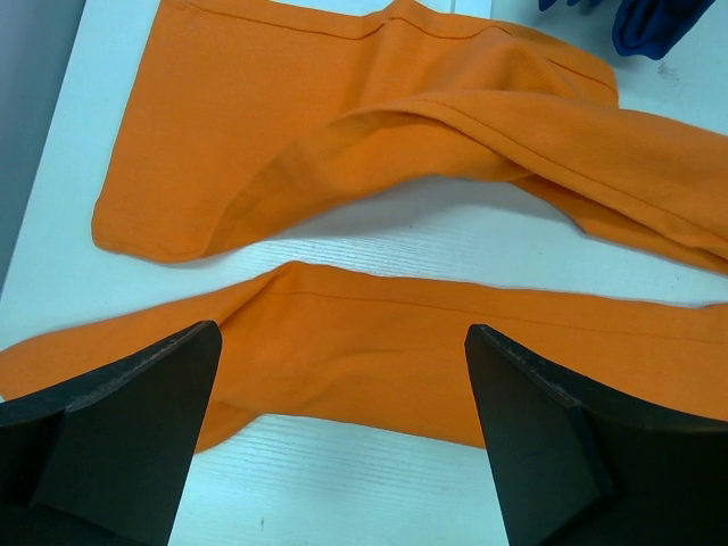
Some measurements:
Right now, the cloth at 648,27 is 33 cm from the gripper tips.
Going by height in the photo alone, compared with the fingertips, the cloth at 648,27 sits higher.
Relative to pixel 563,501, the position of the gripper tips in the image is higher.
